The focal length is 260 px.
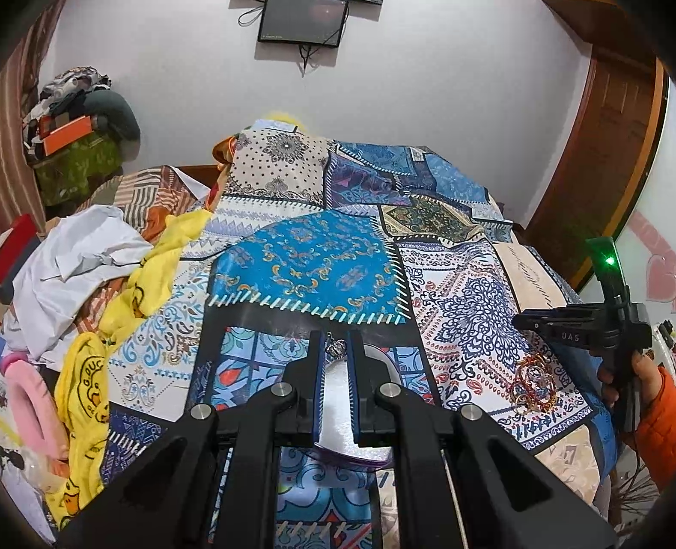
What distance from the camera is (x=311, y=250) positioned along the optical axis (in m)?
0.328

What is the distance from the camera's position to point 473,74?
3.515ft

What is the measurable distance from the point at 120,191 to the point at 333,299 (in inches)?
36.45

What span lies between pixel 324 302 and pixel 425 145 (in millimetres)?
1508

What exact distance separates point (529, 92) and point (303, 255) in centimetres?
200.5

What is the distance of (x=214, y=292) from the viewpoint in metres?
0.251

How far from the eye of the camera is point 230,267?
26.6 cm

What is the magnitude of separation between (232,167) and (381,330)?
1.601ft

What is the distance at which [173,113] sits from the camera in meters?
1.032

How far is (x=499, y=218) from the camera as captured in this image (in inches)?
24.45

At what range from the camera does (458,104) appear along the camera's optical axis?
4.003 feet

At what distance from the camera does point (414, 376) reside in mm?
229

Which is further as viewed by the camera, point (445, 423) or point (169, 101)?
point (169, 101)

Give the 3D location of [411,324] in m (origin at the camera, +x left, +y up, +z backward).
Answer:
(-0.080, -0.055, -0.276)

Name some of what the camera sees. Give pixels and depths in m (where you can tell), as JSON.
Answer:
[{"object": "small silver crown ring", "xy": [335, 349]}, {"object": "purple heart-shaped tin", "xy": [337, 418], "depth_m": 0.169}, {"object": "wooden door", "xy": [602, 138]}]

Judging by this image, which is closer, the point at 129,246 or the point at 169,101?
the point at 129,246

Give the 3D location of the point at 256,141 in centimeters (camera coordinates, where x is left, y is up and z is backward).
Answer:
(18.8, 30.7, -53.4)

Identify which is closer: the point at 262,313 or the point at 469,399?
the point at 469,399
